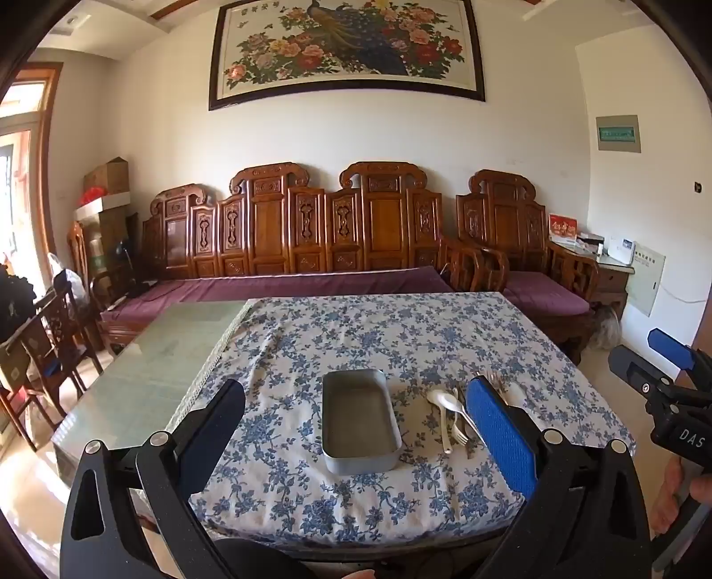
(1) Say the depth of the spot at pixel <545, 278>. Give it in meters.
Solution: 1.4 m
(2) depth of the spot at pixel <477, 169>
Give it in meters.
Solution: 1.5 m
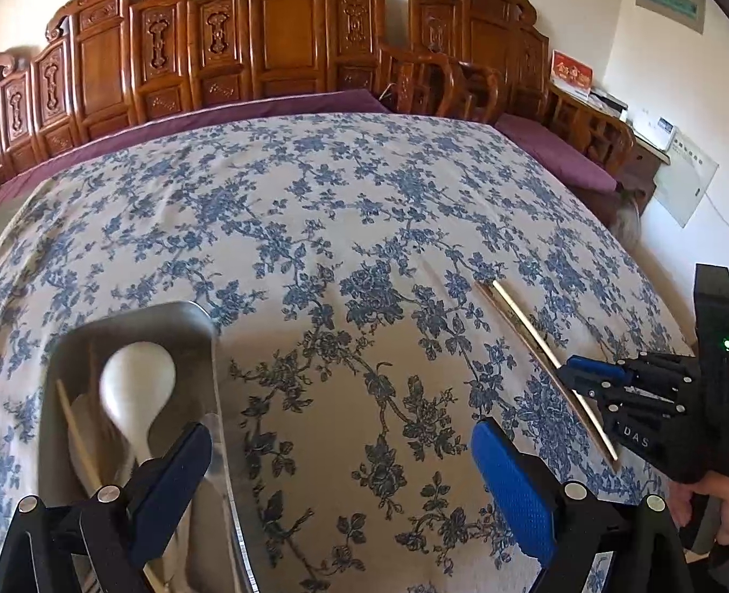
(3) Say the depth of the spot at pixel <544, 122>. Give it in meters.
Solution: 1.2 m
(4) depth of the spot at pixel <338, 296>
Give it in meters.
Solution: 0.3 m
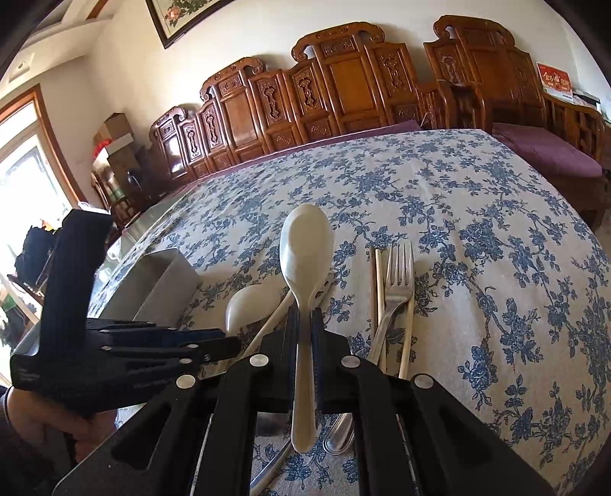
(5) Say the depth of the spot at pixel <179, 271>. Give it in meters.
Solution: 0.3 m
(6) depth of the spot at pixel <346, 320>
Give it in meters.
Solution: 0.2 m
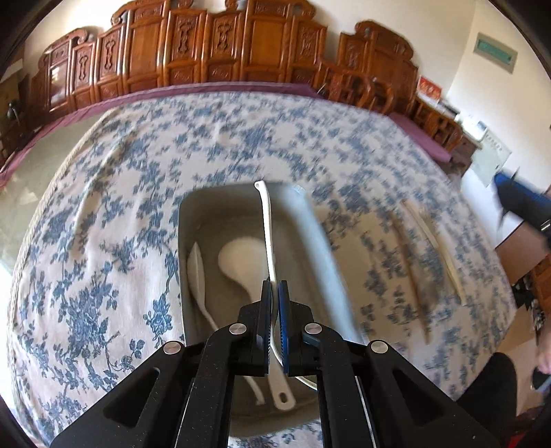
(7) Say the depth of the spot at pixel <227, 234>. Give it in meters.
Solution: 0.2 m
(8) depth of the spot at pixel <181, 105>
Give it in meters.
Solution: 0.4 m
